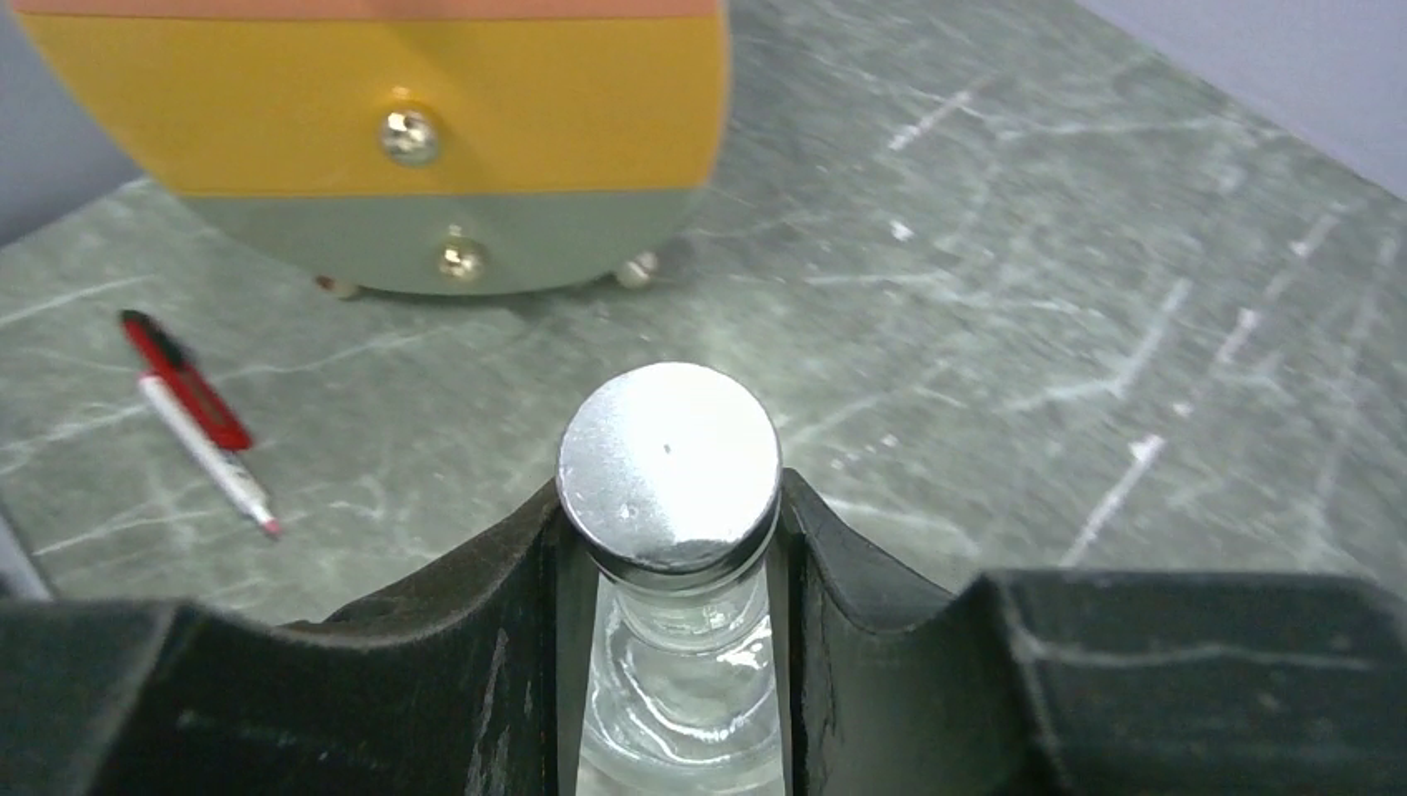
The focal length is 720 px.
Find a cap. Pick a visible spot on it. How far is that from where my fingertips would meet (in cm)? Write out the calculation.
Where the fingertips would meet: at (688, 485), depth ~ 14.9 cm
Cap: at (671, 448), depth ~ 10.8 cm
Ahead = object depth - fingertip depth = 10.8 - 14.9 = -4.1 cm
Right of the fingertips ~ -0.1 cm
Down from the fingertips ~ -1.1 cm
Straight-line distance = sqrt(ahead**2 + right**2 + down**2) = sqrt((-4.1)**2 + (-0.1)**2 + (-1.1)**2) = 4.2 cm
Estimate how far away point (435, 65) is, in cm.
24.1
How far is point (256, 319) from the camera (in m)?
0.372
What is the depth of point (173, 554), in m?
0.319
